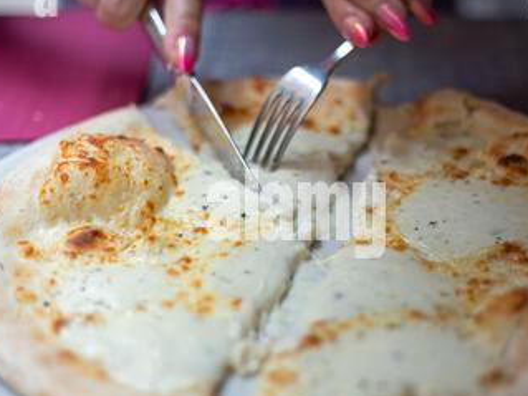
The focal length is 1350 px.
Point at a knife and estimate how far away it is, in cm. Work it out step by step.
Pixel: (202, 108)
Opposite edges: (144, 12), (252, 189)
Size in the image = sqrt((252 - 144)^2 + (189 - 12)^2) = 207 px
True size: about 10.9 cm
Depth = focal length * true size / size in the image = 1350 * 10.9 / 207 = 71.1 cm
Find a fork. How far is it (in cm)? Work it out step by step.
Pixel: (290, 108)
Opposite edges: (250, 161), (346, 40)
Size in the image = sqrt((346 - 250)^2 + (161 - 40)^2) = 154 px
True size: about 8.2 cm
Depth = focal length * true size / size in the image = 1350 * 8.2 / 154 = 71.9 cm
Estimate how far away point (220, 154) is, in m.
0.717
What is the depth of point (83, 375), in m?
0.561
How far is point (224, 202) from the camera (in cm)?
67.8
